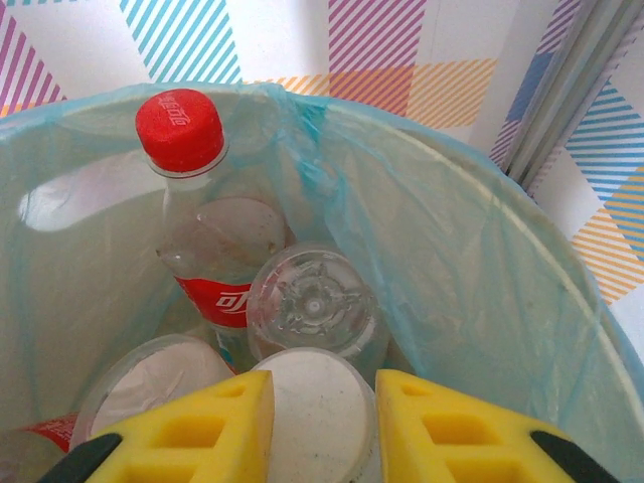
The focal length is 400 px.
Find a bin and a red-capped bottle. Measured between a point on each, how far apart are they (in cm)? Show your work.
Bin: pixel (497, 314), depth ≈ 13.5 cm
Red-capped bottle: pixel (222, 228), depth ≈ 18.3 cm
Gap in the image plane ≈ 11.0 cm
Depth gap = 18.3 − 13.5 = 4.8 cm
Distance = √(gap in the image plane² + depth gap²) = √(11.0² + 4.8²) = 12.0 cm
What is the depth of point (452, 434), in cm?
7.1
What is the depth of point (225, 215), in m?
0.181
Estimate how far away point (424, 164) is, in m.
0.149
